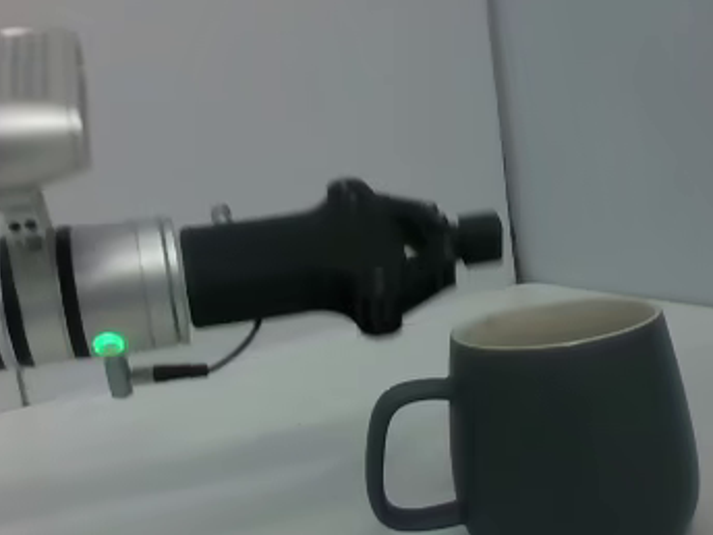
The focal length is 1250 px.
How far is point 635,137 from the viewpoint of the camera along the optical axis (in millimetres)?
878

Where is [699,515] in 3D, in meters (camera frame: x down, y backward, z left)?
(0.099, -0.495, -0.137)

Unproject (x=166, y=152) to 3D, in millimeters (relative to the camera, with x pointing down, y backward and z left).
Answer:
(-80, -889, 132)

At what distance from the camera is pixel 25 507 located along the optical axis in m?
0.64

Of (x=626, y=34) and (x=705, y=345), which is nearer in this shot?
(x=705, y=345)

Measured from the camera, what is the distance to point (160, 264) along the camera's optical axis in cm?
54.6

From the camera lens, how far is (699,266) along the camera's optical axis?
0.84m

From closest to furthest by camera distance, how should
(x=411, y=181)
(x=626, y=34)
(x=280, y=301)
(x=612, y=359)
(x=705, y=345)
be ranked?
1. (x=612, y=359)
2. (x=280, y=301)
3. (x=705, y=345)
4. (x=626, y=34)
5. (x=411, y=181)

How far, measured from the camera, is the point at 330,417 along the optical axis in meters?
0.72

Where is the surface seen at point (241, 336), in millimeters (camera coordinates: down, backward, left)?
(51, -924, 85)

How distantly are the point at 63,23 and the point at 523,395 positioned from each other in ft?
1.68

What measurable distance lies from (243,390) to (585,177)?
31.0 centimetres

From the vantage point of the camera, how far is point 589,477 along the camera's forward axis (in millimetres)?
448

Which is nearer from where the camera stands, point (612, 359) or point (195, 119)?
point (612, 359)

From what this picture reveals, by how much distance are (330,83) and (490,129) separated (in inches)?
5.74

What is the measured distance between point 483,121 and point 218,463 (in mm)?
444

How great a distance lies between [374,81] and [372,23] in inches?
1.67

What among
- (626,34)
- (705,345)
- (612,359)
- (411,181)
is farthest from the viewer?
(411,181)

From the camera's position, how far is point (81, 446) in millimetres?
737

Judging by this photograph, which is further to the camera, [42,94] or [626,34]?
[626,34]

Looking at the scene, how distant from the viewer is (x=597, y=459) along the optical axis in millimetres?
448

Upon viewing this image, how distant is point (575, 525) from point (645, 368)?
0.207ft

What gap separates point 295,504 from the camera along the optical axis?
580mm
